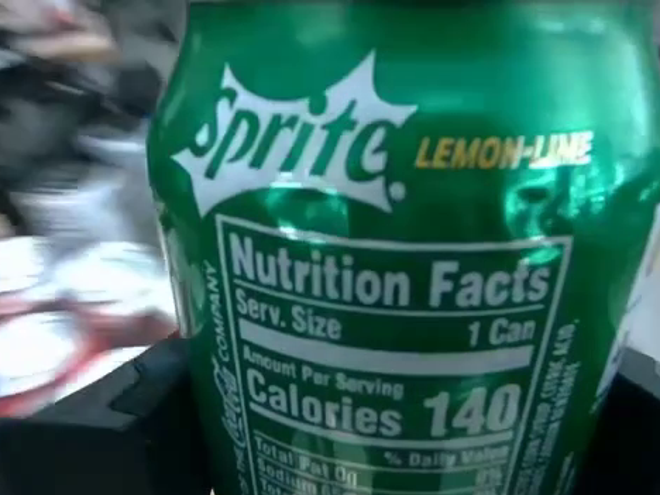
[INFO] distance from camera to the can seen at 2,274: 28cm.
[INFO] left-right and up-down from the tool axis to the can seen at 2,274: Left by 23cm, then down by 6cm.
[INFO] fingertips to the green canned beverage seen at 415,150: 7cm.
